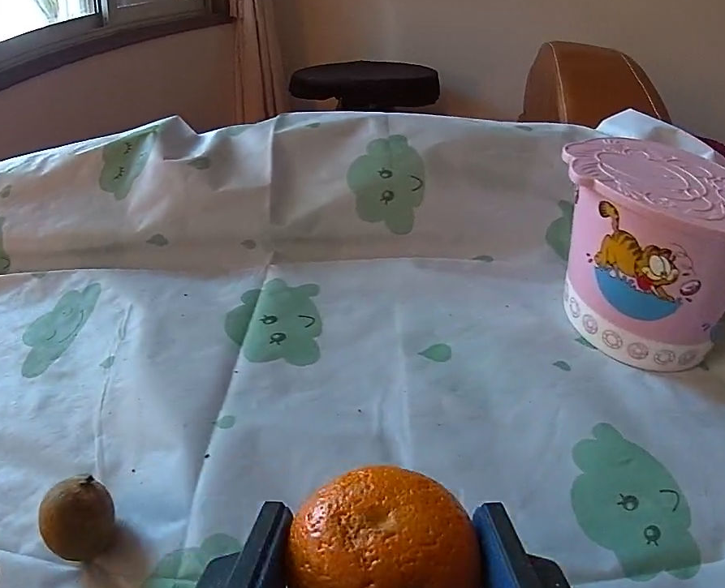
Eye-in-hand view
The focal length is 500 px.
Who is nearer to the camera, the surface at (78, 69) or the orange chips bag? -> orange chips bag not visible
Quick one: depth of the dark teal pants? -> dark teal pants not found
Would the pink lidded Garfield bucket be more than 7 cm from the camera in this shot? -> yes
